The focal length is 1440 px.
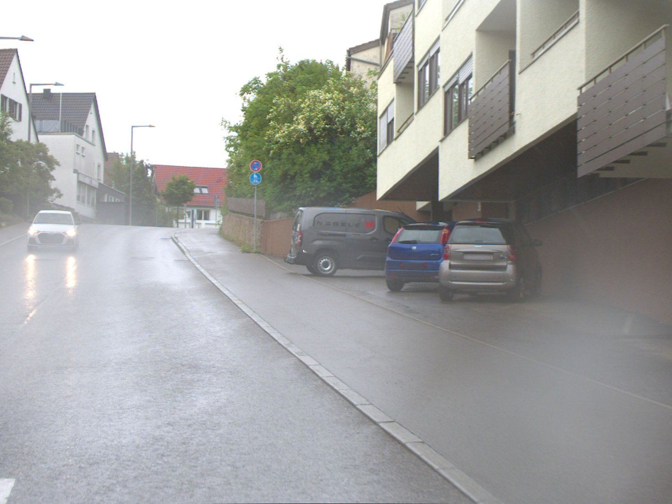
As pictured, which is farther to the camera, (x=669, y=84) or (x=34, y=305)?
(x=34, y=305)

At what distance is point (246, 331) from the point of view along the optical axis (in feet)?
66.8

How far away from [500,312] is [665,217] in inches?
142

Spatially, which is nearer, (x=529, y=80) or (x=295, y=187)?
(x=529, y=80)

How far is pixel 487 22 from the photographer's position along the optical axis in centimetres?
2945

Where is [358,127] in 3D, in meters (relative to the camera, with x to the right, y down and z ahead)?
(0.79, -4.35, 50.71)

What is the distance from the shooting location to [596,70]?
2048cm

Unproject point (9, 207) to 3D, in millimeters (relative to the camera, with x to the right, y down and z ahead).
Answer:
(-17491, -2380, 76812)

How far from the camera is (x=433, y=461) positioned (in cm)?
949

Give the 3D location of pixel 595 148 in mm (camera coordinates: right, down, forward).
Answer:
(3593, -1431, 19960)

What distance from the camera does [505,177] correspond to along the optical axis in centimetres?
2867

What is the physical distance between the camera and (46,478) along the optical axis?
8.86 m

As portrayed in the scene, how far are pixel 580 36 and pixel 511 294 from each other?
494cm

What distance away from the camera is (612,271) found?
85.5ft

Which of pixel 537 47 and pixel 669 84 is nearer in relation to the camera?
pixel 669 84

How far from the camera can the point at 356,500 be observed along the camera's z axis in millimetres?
8157

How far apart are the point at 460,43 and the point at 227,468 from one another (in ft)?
80.8

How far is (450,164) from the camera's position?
33.5 m

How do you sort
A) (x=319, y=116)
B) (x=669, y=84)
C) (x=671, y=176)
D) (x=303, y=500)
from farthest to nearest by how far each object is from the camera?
(x=319, y=116) > (x=671, y=176) > (x=669, y=84) > (x=303, y=500)

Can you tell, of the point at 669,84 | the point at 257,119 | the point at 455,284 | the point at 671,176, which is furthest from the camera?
the point at 257,119

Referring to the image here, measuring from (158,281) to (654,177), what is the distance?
54.3 ft

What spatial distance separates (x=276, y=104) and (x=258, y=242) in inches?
226

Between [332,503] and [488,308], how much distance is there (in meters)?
18.0
